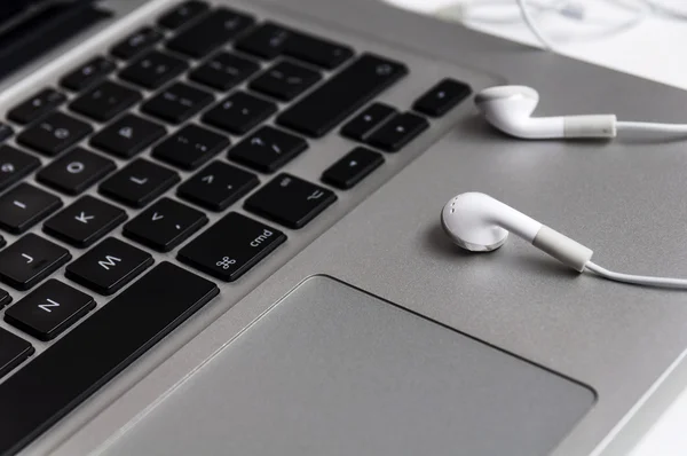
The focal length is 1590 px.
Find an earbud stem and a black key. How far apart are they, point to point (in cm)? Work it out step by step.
Earbud stem: pixel (562, 248), depth ≈ 37.6 cm
Black key: pixel (341, 95), depth ≈ 44.5 cm
Offset across the image ≈ 6.7 cm
Depth offset = 44.5 − 37.6 = 6.9 cm
Distance = √(offset across the image² + depth offset²) = √(6.7² + 6.9²) = 9.6 cm
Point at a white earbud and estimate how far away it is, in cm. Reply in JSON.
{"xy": [496, 226], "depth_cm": 38.4}
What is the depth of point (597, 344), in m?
0.36
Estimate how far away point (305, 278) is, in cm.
38.7
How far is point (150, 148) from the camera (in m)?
0.43
